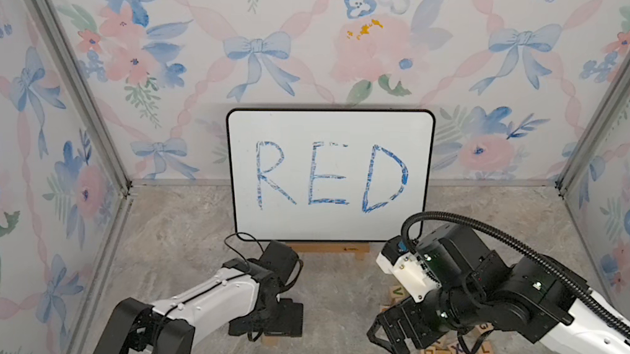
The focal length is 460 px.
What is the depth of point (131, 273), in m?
1.06
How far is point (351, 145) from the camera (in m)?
0.95
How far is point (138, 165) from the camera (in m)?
1.23
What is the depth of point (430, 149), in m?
0.95
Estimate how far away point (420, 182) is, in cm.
98.2
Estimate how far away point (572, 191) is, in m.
1.25
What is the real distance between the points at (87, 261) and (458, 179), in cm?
97.8
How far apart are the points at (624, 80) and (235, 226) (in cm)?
90.3
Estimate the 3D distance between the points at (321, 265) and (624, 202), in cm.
69.9
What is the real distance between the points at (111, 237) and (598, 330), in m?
1.08
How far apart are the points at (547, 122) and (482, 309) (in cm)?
80.4
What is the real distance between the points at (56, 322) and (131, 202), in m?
0.37
